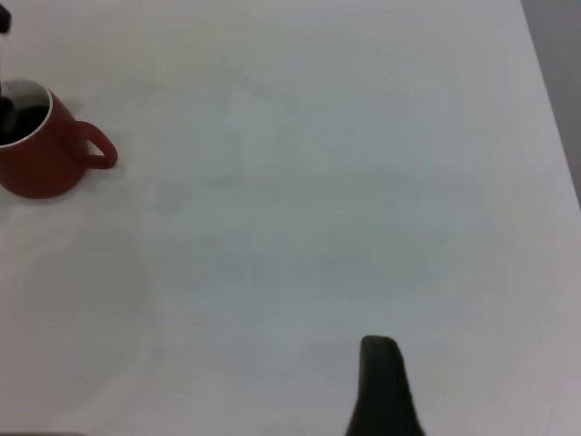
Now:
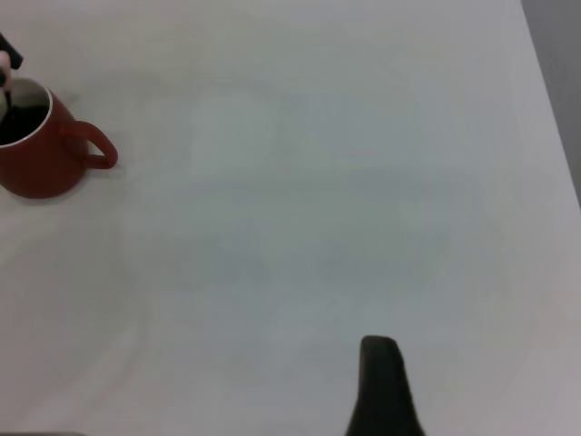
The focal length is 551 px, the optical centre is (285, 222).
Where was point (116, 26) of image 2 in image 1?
[116, 26]
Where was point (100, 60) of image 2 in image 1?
[100, 60]
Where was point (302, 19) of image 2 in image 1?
[302, 19]
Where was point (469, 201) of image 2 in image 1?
[469, 201]
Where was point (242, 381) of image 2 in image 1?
[242, 380]
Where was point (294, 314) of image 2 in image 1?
[294, 314]
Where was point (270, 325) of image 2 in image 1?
[269, 325]
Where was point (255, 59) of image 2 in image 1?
[255, 59]
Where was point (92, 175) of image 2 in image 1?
[92, 175]
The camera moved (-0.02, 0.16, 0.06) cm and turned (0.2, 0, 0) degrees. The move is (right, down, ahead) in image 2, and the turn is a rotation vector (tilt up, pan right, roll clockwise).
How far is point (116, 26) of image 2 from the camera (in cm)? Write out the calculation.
Same point in image 1: (116, 26)
Lens distortion: small
With the camera's turn undone = (116, 26) rotated by (-0.2, 0, 0) degrees = (116, 28)
Shift in y = 28 − 26 = 2 px, too small to triangulate
Depth ≈ 68.1 cm
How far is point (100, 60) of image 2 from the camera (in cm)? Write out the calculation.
Same point in image 1: (100, 60)
Lens distortion: small
With the camera's turn undone = (100, 60) rotated by (-0.2, 0, 0) degrees = (100, 62)
Shift in y = 62 − 60 = 2 px, too small to triangulate
Depth ≈ 65.5 cm
